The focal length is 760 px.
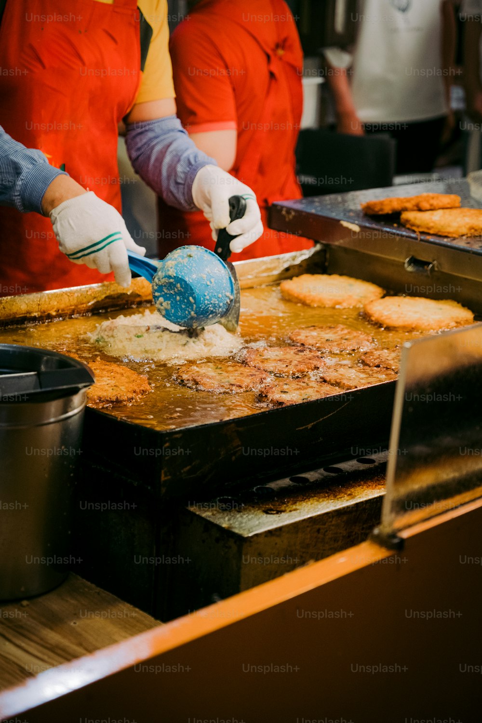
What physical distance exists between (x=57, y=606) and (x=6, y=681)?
0.75ft

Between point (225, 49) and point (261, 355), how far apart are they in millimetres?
2035

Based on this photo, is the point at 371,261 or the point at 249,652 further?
the point at 371,261

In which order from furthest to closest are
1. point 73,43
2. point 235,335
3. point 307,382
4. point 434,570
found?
point 73,43 > point 235,335 > point 307,382 > point 434,570

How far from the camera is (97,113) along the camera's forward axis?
2832 millimetres

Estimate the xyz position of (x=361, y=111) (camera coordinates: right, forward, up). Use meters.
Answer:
(0.86, 5.36, 1.77)

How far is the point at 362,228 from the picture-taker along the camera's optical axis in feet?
8.44

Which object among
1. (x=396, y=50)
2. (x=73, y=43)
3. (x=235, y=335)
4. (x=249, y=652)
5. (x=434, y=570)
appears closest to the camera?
(x=249, y=652)

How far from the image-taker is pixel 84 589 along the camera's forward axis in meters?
1.50

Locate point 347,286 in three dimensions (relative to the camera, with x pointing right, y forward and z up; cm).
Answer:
(37, 264, 26)

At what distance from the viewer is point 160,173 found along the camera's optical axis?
2951mm

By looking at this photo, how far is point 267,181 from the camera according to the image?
390 cm

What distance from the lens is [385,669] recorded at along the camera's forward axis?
49.6 inches

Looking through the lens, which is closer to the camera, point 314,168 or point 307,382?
point 307,382

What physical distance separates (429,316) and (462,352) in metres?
1.20

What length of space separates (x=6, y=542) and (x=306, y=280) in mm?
1591

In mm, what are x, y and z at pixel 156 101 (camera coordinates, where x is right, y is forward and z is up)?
(-335, 2996, 1029)

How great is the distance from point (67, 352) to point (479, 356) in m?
1.17

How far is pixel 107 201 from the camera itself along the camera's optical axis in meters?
3.05

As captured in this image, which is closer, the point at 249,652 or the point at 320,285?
the point at 249,652

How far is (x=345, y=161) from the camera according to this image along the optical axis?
4.27 meters

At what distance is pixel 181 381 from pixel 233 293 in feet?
1.21

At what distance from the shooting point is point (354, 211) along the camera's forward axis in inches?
108
